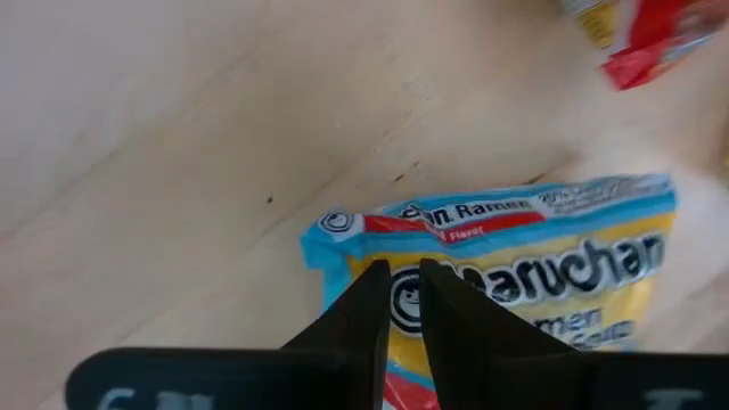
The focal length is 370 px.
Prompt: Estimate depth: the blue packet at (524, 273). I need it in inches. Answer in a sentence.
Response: Looking through the camera, the blue packet at (524, 273) is about 4.8 in away.

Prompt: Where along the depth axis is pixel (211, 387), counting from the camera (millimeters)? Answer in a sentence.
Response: Pixel (211, 387) has a depth from the camera of 36 mm.

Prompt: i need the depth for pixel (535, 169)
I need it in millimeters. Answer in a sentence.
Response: Looking through the camera, pixel (535, 169) is about 146 mm away.

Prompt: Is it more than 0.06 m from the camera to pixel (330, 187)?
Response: yes

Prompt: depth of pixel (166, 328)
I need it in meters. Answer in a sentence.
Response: Measured from the camera, pixel (166, 328) is 0.127 m away.

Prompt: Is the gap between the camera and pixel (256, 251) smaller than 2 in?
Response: no

